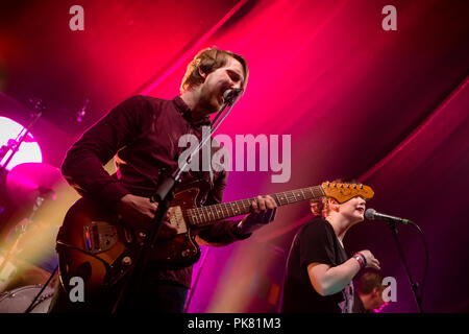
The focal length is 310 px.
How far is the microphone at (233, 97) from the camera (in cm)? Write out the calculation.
Edge pixels: (223, 94), (241, 94)
Actual span across the line of sight ≈ 11.2 cm
Span in the image = 241 - 223 = 18 px
Distance from the camera = focal length · actual span / span in the image = 310 · 11.2 / 18 = 192.9 cm
